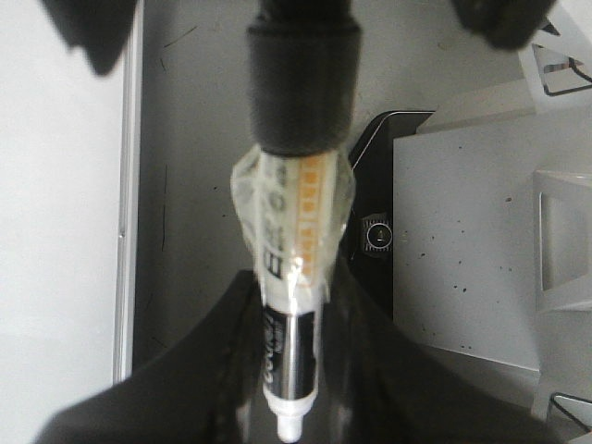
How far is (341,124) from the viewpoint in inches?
3.33

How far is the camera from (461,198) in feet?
2.134

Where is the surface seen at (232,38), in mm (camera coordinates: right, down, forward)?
(-153, -388, 1084)

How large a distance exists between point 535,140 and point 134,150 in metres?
0.430

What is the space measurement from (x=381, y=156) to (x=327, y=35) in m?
0.876

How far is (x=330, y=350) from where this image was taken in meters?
0.105

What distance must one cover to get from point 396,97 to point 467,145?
18.78 inches

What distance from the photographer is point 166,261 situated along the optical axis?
3.434 feet

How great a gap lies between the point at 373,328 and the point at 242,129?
101.0 cm

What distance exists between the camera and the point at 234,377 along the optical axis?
2.98 inches

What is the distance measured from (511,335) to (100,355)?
1.479ft

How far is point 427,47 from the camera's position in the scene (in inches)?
43.35

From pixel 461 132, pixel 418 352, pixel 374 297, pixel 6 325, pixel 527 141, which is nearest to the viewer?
pixel 418 352

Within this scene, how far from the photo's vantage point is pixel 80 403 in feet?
0.197

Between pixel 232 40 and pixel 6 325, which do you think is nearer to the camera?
pixel 6 325

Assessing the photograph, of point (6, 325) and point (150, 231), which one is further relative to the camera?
point (150, 231)

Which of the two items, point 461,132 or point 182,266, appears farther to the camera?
point 182,266

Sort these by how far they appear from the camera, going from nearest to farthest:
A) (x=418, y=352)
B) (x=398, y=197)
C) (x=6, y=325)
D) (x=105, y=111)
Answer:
1. (x=418, y=352)
2. (x=6, y=325)
3. (x=105, y=111)
4. (x=398, y=197)

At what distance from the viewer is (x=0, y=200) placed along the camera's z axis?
298 mm

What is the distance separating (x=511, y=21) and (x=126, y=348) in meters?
0.378

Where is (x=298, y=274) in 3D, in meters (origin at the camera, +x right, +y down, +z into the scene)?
(0.000, 0.016, 0.099)

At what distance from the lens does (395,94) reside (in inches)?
42.80

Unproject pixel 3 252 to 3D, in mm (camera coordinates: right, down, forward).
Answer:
(-192, 34, 299)
